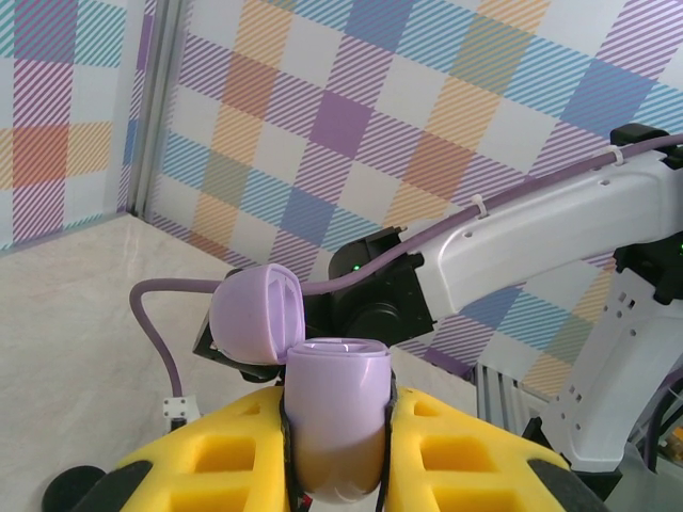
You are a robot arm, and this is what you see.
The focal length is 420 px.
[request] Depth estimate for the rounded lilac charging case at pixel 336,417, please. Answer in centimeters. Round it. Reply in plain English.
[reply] The depth of the rounded lilac charging case at pixel 336,417 is 7 centimeters.
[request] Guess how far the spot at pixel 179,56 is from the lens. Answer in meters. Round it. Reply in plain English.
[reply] Seen from the camera, the spot at pixel 179,56 lies at a depth of 0.74 meters.
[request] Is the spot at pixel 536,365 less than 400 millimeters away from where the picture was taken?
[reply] no
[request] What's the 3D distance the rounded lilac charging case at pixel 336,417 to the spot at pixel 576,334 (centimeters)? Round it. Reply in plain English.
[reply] Taking depth into account, the rounded lilac charging case at pixel 336,417 and the spot at pixel 576,334 are 77 centimeters apart.
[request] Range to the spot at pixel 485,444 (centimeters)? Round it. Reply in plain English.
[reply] The spot at pixel 485,444 lies at roughly 7 centimeters from the camera.
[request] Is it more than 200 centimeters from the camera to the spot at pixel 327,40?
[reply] no
